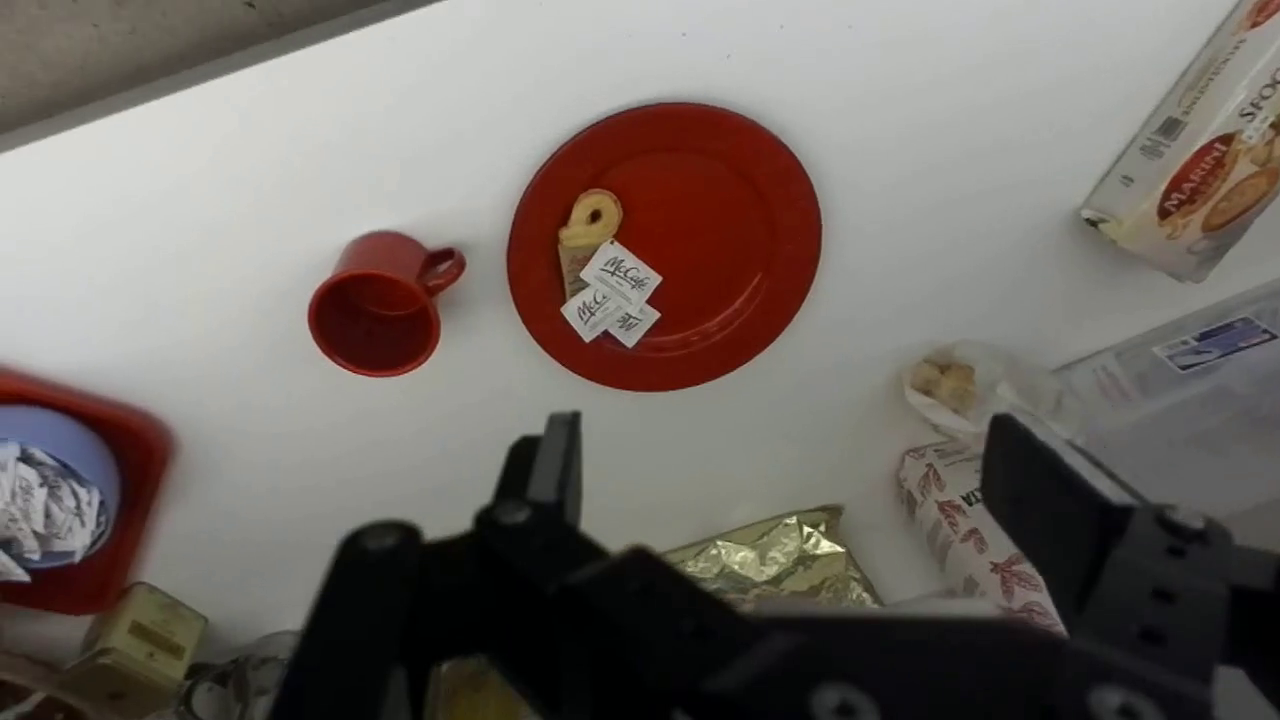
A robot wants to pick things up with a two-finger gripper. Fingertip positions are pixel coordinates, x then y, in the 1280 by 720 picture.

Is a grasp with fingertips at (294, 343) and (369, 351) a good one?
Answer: No

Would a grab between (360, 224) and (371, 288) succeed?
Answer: Yes

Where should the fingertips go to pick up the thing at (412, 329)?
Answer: [[410, 297], [464, 296]]

